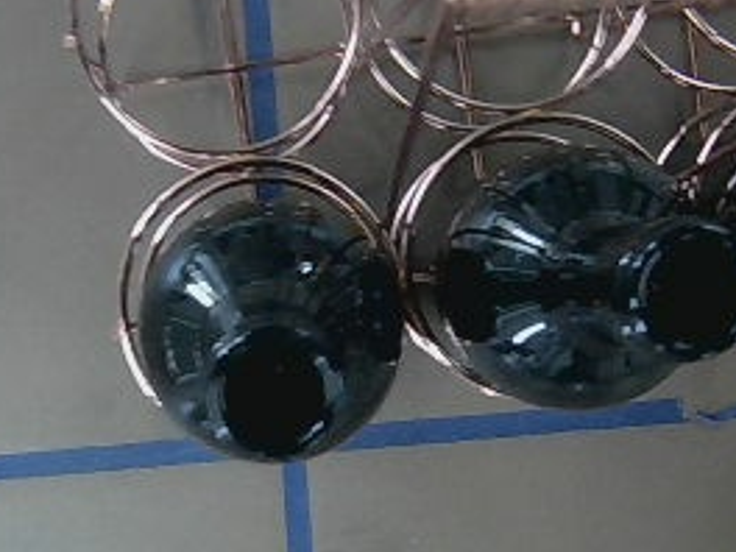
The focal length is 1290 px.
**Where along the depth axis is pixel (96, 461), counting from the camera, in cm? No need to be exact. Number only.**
50

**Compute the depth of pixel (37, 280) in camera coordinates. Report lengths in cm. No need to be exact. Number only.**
49

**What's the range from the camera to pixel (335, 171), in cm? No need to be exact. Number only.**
50

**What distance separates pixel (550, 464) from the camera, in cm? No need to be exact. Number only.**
50

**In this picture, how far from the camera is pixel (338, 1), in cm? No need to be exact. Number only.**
50

